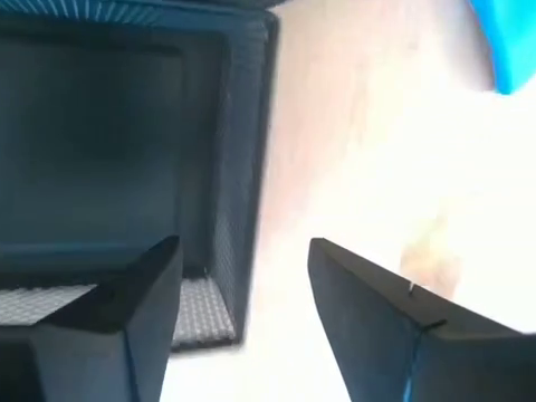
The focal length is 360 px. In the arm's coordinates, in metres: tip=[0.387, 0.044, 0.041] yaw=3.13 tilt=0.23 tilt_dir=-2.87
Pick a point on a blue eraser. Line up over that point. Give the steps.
Blue eraser: pixel (526, 26)
Where the gripper would land: (213, 210)
Error right in the picture ≈ 0.144 m
Error up in the picture ≈ 0.079 m
Picture right, in the arm's axes = (cos(yaw), sin(yaw)) = (cos(3.13), sin(3.13)) = (-1.000, 0.012)
Picture up, in the arm's axes = (-sin(yaw), cos(yaw)) = (-0.012, -1.000)
Move = error right * picture right + error up * picture up = 0.144 * (-1.000, 0.012) + 0.079 * (-0.012, -1.000) = (-0.145, -0.077) m
Target = tip + move = (0.387, 0.044) + (-0.145, -0.077) = (0.242, -0.033) m
Distance to move = sqrt((-0.145)^2 + (-0.077)^2) = 0.164 m
Lined up before moving (within 0.02 m)? 0.164 >= 0.02, so no
